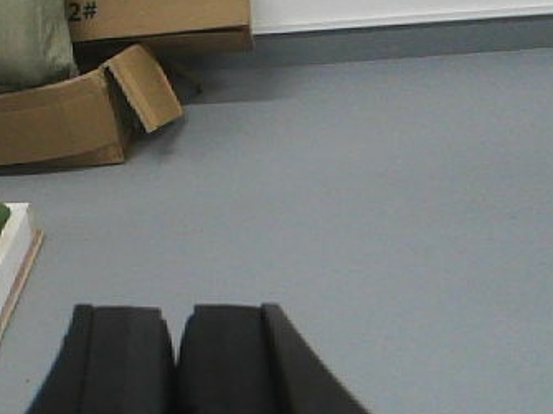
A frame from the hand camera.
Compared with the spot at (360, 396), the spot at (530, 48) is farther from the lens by 3.6 feet.
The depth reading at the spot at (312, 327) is 4.8 feet.
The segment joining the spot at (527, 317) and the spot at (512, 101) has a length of 2.8 feet.
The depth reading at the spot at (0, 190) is 6.4 feet.
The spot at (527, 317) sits 4.9 feet from the camera.
